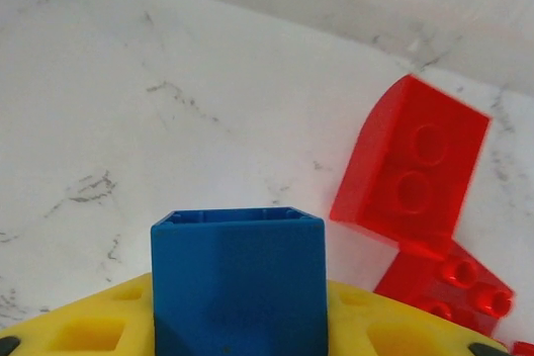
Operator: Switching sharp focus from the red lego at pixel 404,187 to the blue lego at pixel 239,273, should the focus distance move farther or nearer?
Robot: nearer
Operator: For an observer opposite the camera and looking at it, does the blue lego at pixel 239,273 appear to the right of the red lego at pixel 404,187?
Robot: yes
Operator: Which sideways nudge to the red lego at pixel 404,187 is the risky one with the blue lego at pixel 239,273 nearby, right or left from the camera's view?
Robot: left
